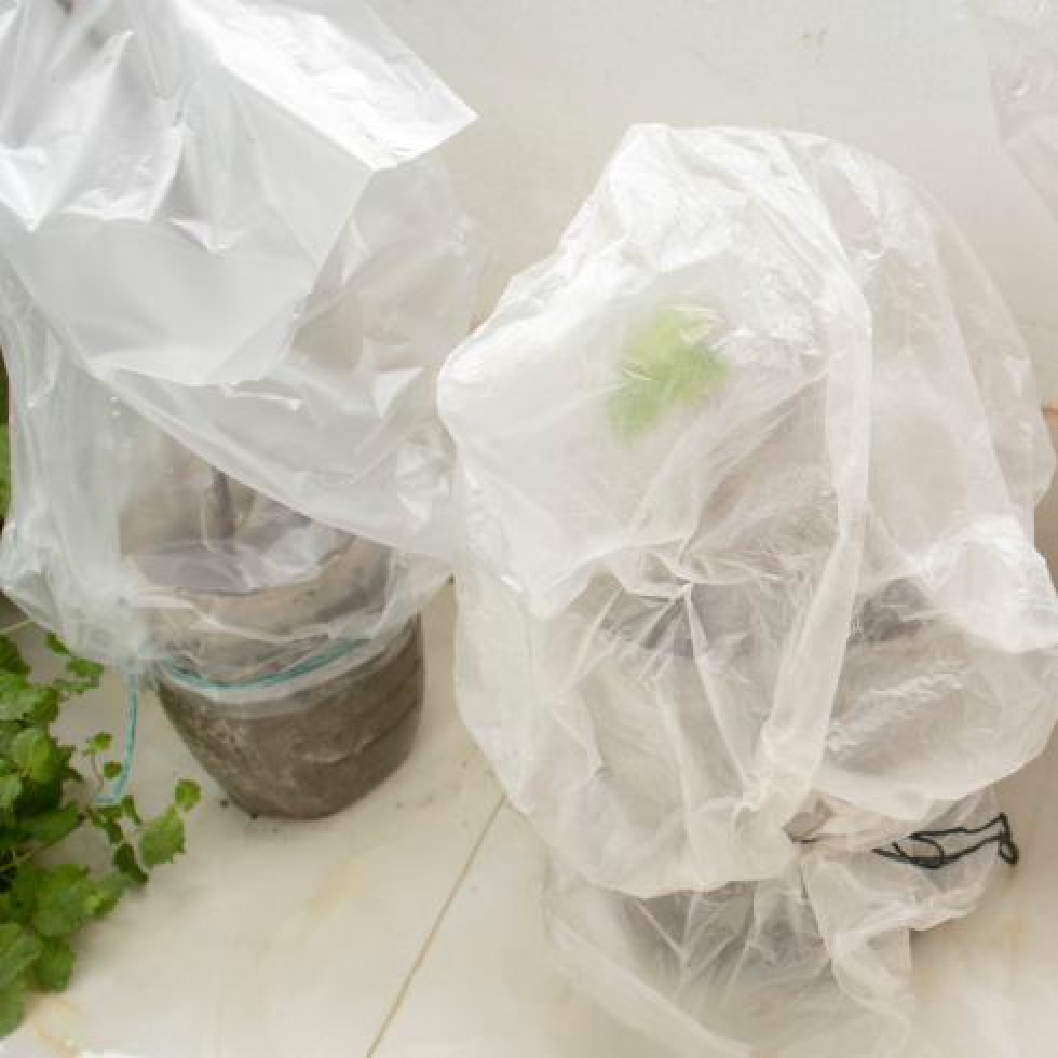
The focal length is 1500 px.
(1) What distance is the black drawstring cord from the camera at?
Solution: Relative to the camera, the black drawstring cord sits at a depth of 101.4 centimeters.
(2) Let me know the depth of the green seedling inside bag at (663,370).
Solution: From the viewpoint of this photo, the green seedling inside bag at (663,370) is 81.3 centimeters away.
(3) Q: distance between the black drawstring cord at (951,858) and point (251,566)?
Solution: The distance from the black drawstring cord at (951,858) to point (251,566) is 53.0 centimeters.
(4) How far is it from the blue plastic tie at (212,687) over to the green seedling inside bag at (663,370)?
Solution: The direct distance between the blue plastic tie at (212,687) and the green seedling inside bag at (663,370) works out to 47.6 centimeters.
